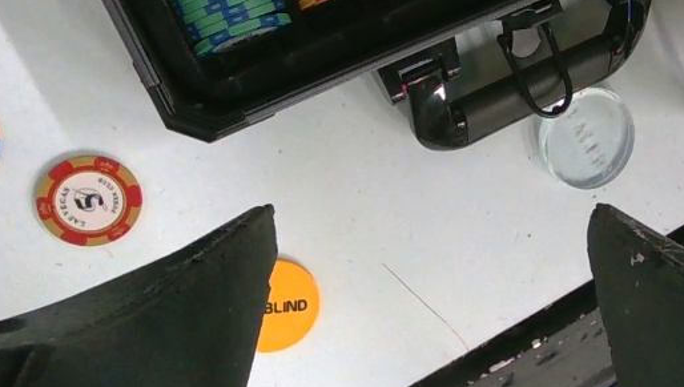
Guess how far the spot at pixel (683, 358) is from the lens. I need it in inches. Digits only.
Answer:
3.4
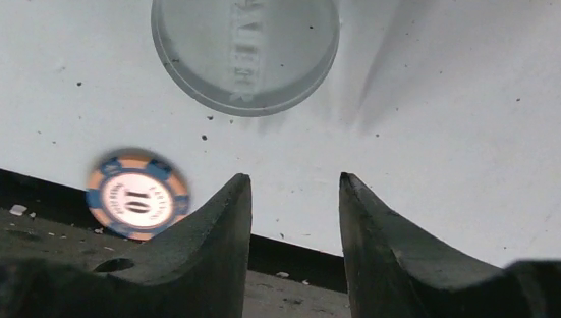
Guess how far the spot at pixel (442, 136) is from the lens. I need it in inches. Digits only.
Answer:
6.2
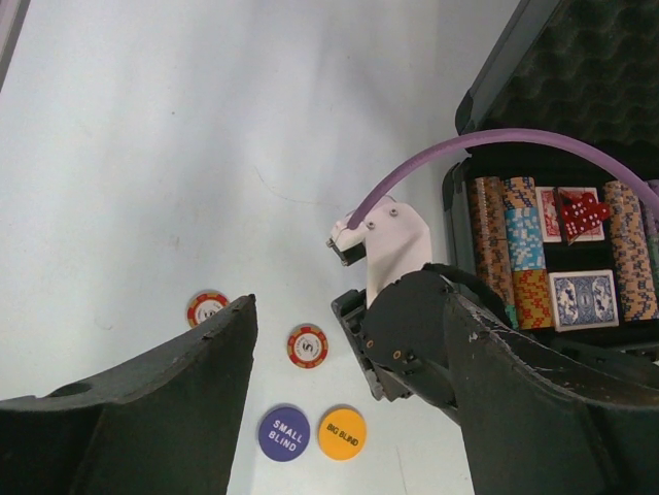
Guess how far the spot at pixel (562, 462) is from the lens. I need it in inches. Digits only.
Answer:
2.5
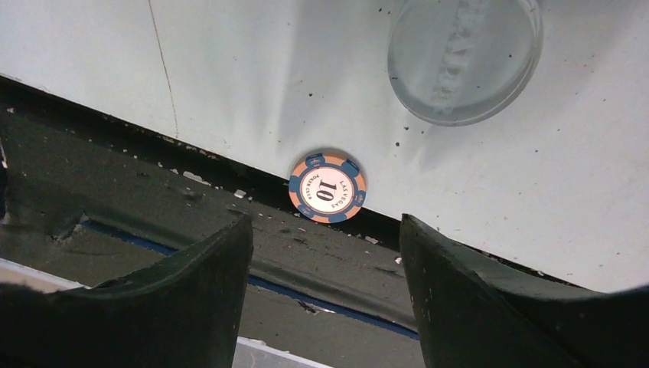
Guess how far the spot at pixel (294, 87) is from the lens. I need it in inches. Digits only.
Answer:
5.8
